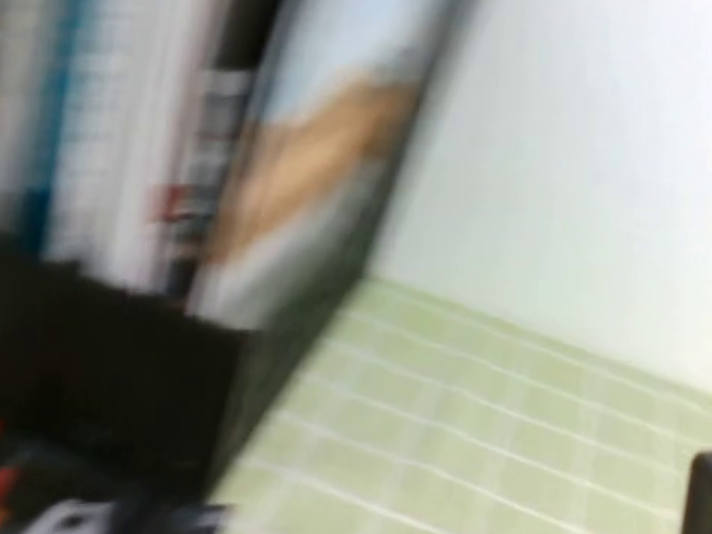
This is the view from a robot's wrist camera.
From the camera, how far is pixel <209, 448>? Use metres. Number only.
0.396

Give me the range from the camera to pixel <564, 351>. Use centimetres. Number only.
62.1

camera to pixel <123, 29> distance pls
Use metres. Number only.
0.342

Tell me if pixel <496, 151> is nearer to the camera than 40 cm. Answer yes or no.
no

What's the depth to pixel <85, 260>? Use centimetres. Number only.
38.7

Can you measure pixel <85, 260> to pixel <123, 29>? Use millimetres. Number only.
101

